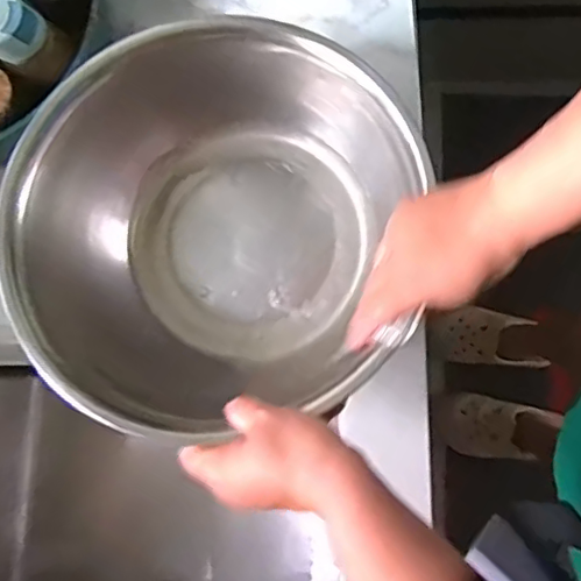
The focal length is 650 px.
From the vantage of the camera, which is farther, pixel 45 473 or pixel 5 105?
pixel 45 473

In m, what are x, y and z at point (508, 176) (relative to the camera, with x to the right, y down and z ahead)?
(0.146, -0.076, 0.417)

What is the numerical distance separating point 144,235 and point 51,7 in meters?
0.22

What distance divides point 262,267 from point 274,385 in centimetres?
10.8

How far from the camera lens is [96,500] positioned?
2.620 feet

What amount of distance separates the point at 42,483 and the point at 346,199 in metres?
0.47

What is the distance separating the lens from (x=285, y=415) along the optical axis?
1.502 feet

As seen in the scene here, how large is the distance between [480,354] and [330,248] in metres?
0.76

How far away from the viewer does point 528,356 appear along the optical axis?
1.25 m

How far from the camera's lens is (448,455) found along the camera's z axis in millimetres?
1211

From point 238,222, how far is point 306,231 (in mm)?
66

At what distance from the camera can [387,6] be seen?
0.64 meters

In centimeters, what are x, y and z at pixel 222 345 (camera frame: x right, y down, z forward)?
(-5.6, 4.6, 61.1)

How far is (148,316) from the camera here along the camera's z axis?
624 mm

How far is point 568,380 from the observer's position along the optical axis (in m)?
1.21

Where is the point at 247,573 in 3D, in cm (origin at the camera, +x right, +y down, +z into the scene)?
(-4.1, 31.3, 80.1)

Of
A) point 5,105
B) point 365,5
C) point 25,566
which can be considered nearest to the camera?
point 5,105

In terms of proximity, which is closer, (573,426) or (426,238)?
(426,238)

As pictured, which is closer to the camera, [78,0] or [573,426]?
[573,426]

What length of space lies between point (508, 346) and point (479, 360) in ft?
0.21

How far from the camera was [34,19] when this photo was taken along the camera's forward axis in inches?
21.73

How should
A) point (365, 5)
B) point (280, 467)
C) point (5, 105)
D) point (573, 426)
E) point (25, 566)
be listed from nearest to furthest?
point (280, 467) < point (573, 426) < point (5, 105) < point (365, 5) < point (25, 566)

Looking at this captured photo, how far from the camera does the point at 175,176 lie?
0.65 meters
